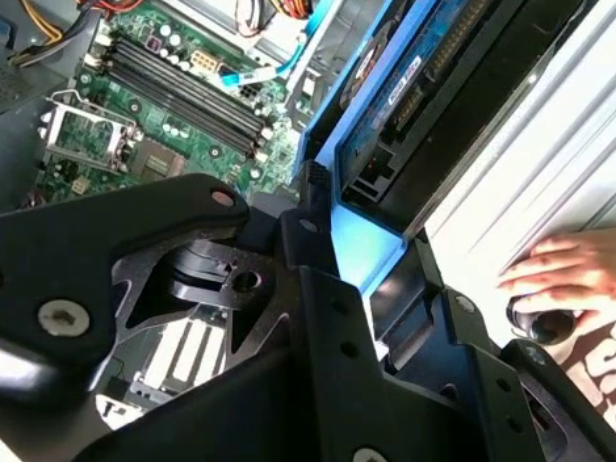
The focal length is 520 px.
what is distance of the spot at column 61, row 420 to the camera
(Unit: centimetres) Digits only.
6.5
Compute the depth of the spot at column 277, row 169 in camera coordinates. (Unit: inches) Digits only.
17.9
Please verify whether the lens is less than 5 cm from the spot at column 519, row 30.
nope
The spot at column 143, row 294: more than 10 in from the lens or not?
nope
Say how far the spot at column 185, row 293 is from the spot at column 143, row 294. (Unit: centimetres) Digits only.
0.8
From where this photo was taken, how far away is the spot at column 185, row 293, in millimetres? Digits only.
107
